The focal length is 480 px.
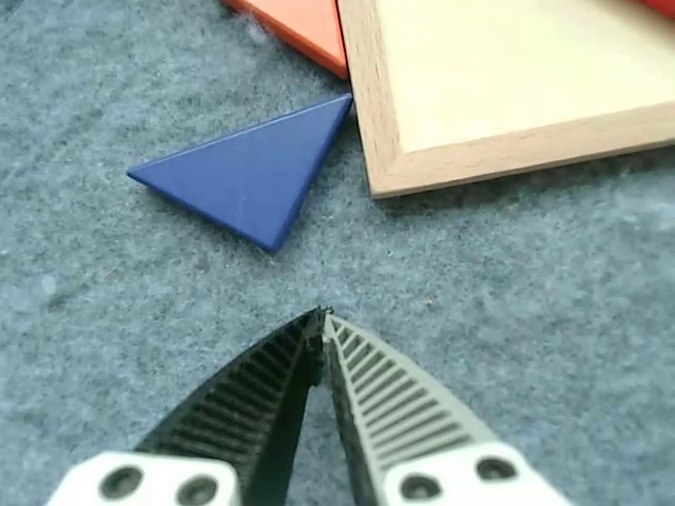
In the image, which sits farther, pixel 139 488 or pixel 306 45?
pixel 306 45

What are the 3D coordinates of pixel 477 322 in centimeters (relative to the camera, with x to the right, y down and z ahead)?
(3.8, 1.9, 13.0)

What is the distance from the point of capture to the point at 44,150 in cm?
14.5

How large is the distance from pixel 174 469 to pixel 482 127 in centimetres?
10.9

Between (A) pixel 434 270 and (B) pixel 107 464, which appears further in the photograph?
(A) pixel 434 270

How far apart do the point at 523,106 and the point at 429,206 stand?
3.6 cm

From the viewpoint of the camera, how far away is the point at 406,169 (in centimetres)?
12.5

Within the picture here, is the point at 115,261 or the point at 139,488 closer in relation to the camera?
the point at 139,488

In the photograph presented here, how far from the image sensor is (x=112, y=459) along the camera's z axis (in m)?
0.07

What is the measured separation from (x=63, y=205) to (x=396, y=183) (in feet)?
0.33

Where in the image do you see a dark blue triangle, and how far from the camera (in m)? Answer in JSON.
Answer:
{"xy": [248, 174], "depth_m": 0.128}

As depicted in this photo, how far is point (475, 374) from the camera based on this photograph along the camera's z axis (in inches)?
5.10

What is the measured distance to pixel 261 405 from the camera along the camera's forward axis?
0.308ft

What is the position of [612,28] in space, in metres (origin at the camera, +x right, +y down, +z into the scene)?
(0.074, -0.061, 0.128)

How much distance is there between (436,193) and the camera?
133 mm

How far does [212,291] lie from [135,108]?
60 millimetres

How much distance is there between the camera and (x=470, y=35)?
132mm

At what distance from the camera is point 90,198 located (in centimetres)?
14.3
